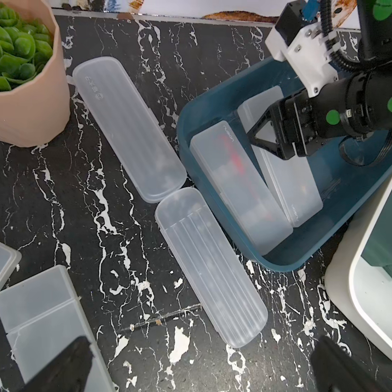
What's the distance to the loose frosted case at (206, 267) from the camera position?
Answer:
approx. 0.344 m
